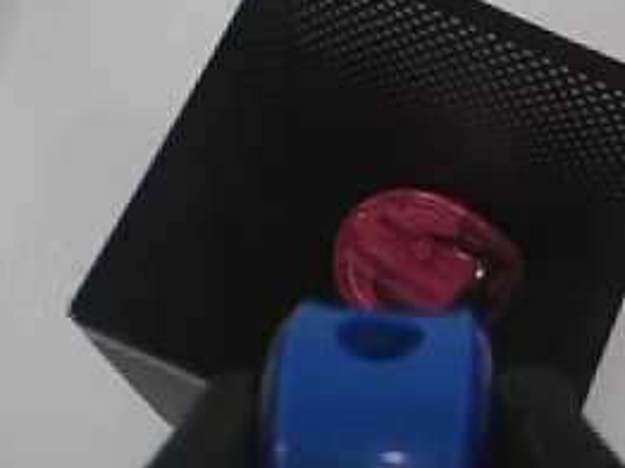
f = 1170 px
the surface at (151, 423) vs the surface at (573, 454) closest: the surface at (573, 454)
closest between the surface at (137, 423) and the surface at (256, 99): the surface at (256, 99)
camera depth of the surface at (172, 53): 300 millimeters
camera range to the surface at (196, 41): 301 millimeters
measured distance the surface at (573, 454) to the surface at (39, 91): 226 millimeters
